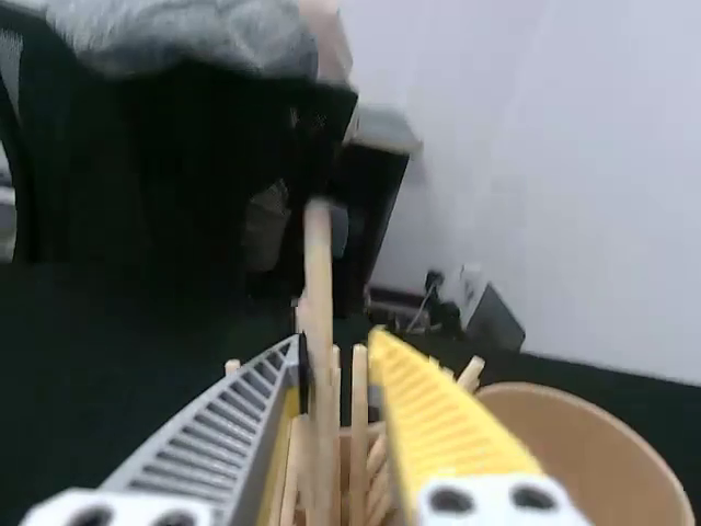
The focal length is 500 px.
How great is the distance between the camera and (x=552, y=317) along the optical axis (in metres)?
1.179

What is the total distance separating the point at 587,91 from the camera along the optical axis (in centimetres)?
117.4

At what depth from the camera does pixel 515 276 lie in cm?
135.7

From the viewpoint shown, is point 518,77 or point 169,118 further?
point 518,77

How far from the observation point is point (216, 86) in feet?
1.674

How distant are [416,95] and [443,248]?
20.77 inches

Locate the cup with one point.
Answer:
(570, 454)

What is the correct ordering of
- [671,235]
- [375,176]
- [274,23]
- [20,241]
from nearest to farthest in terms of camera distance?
[274,23] → [20,241] → [671,235] → [375,176]

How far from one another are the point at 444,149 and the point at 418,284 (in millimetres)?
503

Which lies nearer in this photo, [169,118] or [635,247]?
[169,118]

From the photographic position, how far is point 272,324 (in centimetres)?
51.0

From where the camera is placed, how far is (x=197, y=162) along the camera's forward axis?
1.867 feet

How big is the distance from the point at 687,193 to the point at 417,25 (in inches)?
36.85

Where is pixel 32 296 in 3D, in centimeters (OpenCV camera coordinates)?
(-28.0, 3.6, 45.8)

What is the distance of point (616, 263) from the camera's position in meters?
1.006

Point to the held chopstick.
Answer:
[319, 318]

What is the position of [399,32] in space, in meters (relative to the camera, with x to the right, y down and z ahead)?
(0.183, -0.677, 1.511)

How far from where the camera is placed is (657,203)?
0.917 meters

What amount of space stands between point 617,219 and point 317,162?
70.9 centimetres
